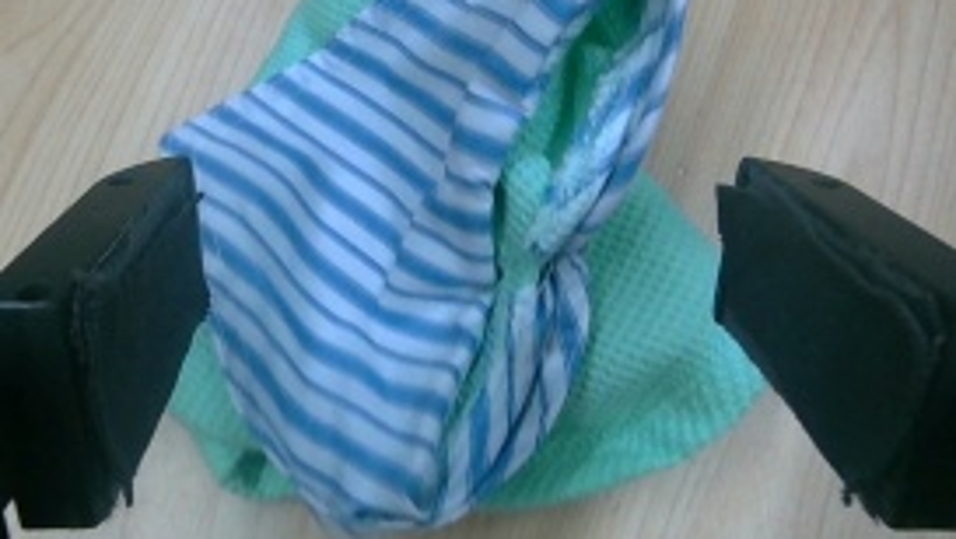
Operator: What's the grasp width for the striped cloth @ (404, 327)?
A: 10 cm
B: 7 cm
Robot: A
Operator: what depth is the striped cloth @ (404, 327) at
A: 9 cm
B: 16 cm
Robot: B
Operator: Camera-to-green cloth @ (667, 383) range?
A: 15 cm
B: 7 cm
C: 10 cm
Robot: A
